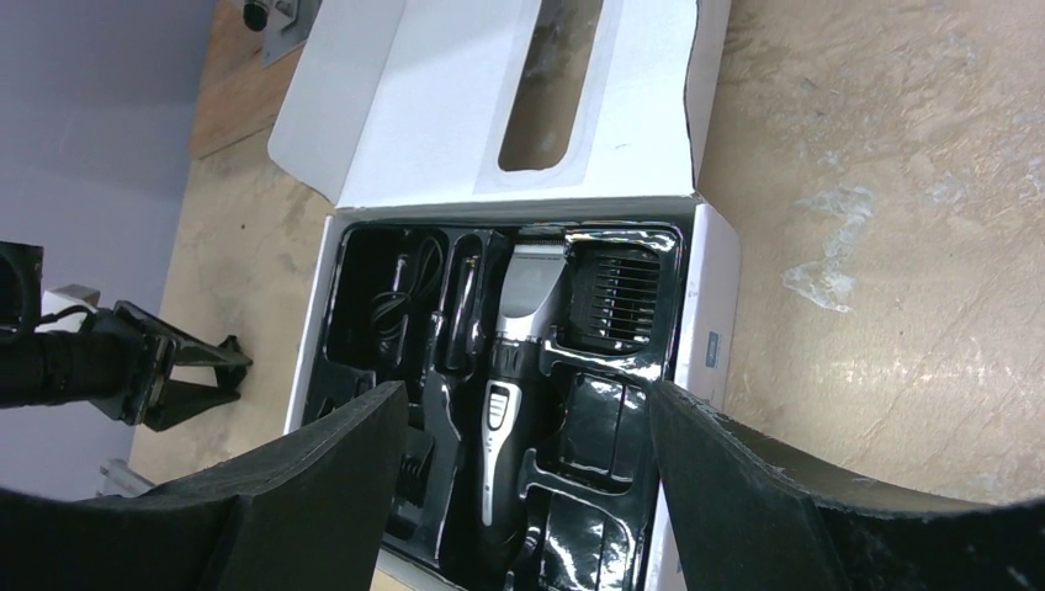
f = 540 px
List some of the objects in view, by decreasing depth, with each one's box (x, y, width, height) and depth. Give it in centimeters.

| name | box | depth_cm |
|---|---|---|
| black coiled cable | [370, 235, 75, 105] | 37.2 |
| white cardboard box | [269, 0, 470, 590] | 37.0 |
| silver black hair clipper | [481, 240, 85, 321] | 27.4 |
| black comb attachment | [566, 245, 95, 110] | 25.1 |

